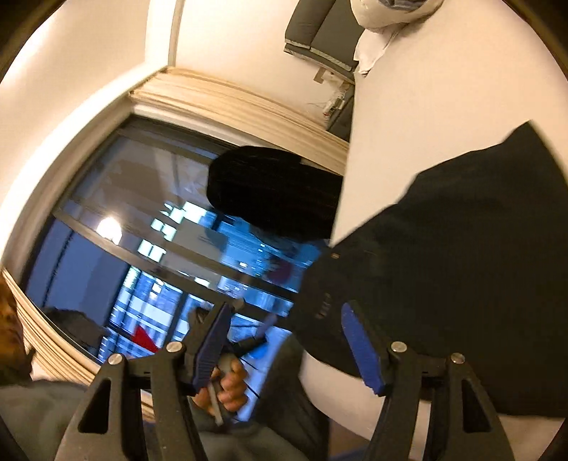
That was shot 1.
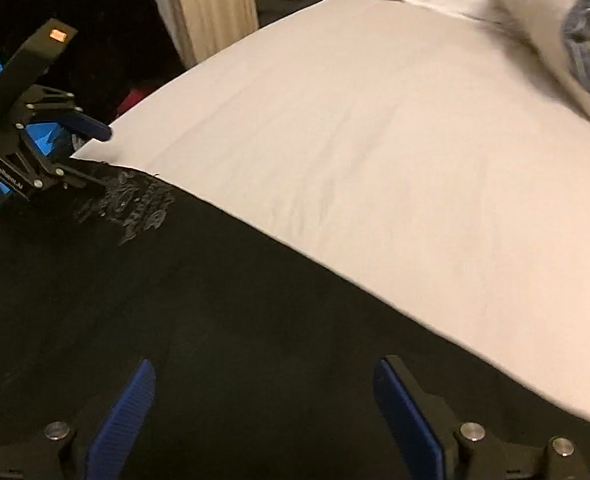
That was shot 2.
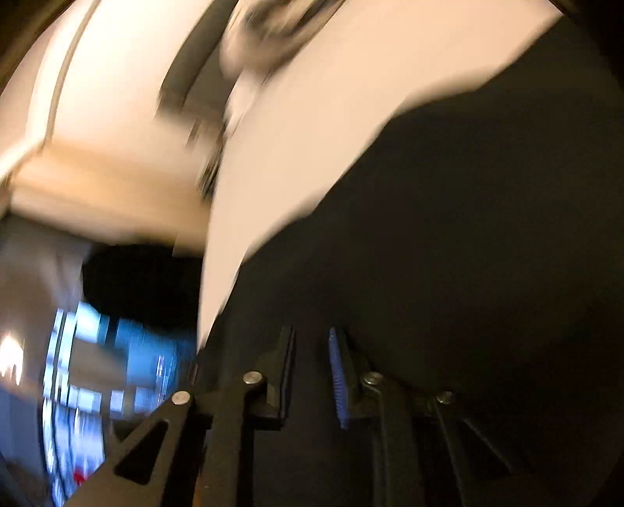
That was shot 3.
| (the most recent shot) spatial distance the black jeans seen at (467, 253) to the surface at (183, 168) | 2.88 m |
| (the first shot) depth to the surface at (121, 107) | 1.65 m |
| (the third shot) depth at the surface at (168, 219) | 1.71 m |
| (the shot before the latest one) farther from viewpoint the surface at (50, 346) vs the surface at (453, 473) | the surface at (50, 346) |
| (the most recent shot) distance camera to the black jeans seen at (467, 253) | 0.09 m |
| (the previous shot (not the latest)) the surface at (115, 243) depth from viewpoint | 0.22 m |
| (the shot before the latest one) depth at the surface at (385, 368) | 0.10 m |
